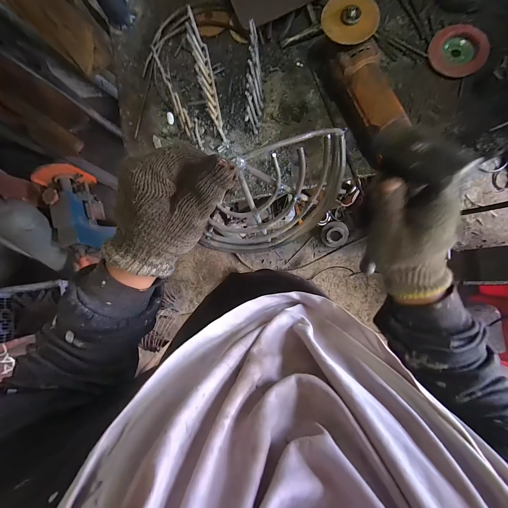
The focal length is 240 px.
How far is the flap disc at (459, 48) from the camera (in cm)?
41.6
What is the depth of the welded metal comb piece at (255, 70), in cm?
41.4
